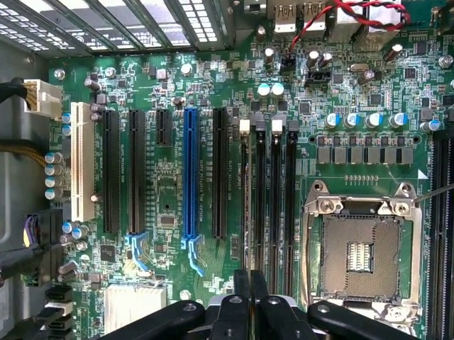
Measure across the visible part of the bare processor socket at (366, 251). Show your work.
Real span ~ 7.8 cm
Edge pixels: (301, 250), (420, 253)
Span in pixels = sqrt((420 - 301)**2 + (253 - 250)**2) = 119 px
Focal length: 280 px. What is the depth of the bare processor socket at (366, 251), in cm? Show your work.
Distance from the camera = focal length * real span / span in pixels = 280 * 7.8 / 119 = 18.4 cm
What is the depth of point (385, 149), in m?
0.179
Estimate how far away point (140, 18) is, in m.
0.158
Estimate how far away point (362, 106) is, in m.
0.186
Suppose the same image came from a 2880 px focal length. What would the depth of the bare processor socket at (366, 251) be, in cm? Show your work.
Distance from the camera = focal length * real span / span in pixels = 2880 * 7.8 / 119 = 188.8 cm
